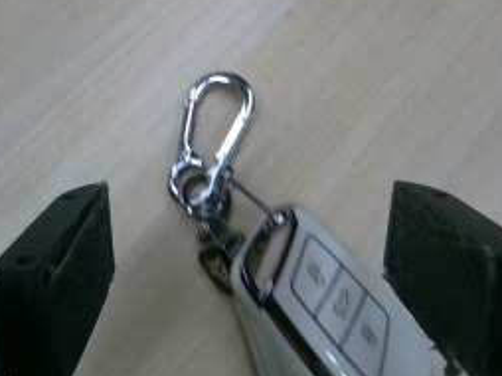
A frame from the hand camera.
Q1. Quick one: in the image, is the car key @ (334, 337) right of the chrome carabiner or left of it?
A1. Right.

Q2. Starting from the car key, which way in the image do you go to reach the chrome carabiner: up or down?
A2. Up.

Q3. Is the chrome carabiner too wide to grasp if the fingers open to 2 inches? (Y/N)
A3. N.

